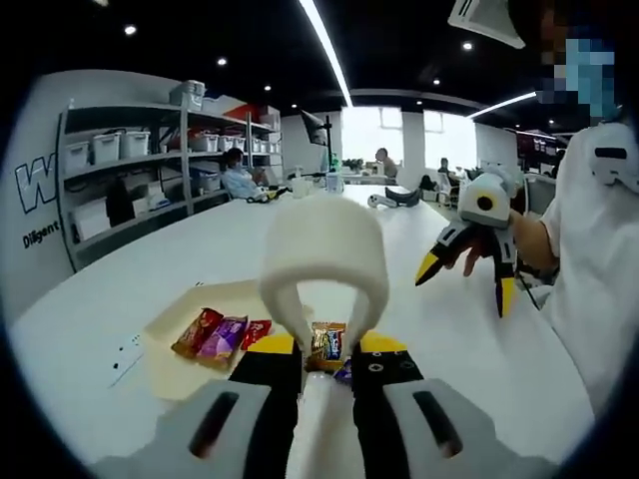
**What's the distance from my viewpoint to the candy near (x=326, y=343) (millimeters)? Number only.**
133

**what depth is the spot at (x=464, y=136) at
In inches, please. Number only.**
176.3

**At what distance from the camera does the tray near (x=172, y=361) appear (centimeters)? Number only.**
15.9

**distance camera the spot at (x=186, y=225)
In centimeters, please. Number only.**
77.9

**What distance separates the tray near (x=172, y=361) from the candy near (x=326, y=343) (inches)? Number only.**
7.3

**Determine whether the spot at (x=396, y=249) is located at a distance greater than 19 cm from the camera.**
yes

